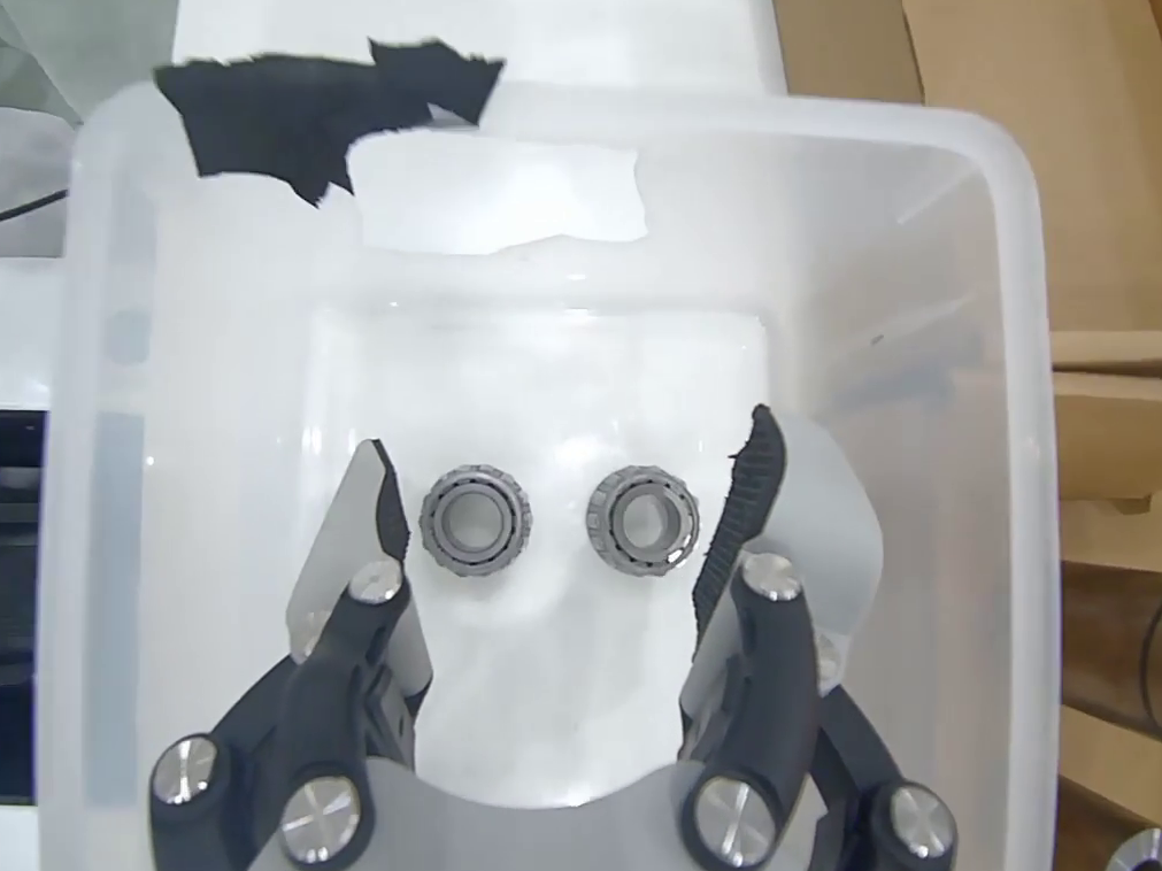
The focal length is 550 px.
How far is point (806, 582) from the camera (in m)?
0.089
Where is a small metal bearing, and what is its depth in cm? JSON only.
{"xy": [640, 514], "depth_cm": 19.4}
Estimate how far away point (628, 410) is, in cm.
20.0
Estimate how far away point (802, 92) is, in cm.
19.3
